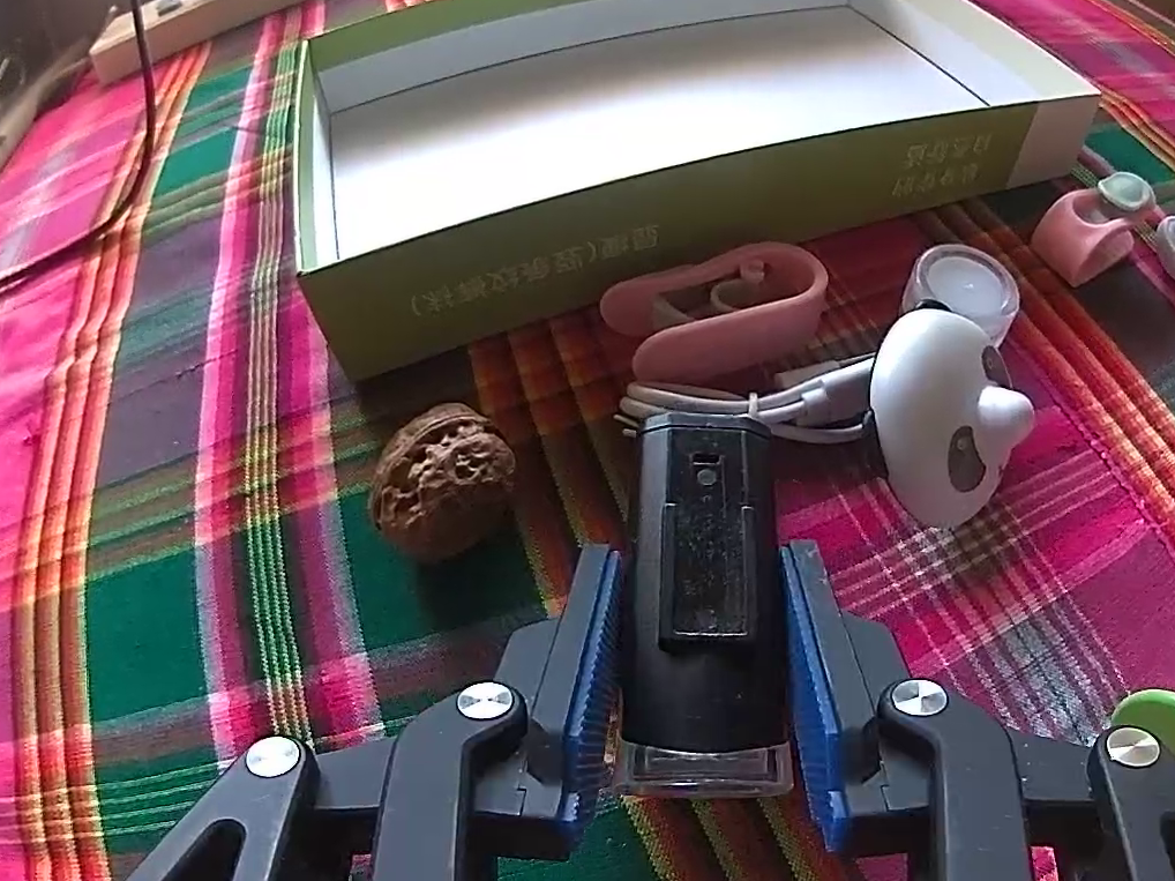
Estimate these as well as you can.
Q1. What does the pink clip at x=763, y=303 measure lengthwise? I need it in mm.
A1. The longest measurement of the pink clip at x=763, y=303 is around 42 mm.

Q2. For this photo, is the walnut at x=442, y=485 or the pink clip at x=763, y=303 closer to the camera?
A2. Of the walnut at x=442, y=485 and the pink clip at x=763, y=303, the shallower in depth is the walnut.

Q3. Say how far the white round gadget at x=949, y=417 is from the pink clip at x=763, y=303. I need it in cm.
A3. The distance from the white round gadget at x=949, y=417 to the pink clip at x=763, y=303 is 5.4 cm.

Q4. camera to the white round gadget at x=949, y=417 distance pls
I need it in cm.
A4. The white round gadget at x=949, y=417 has a depth from the camera of 12.8 cm.

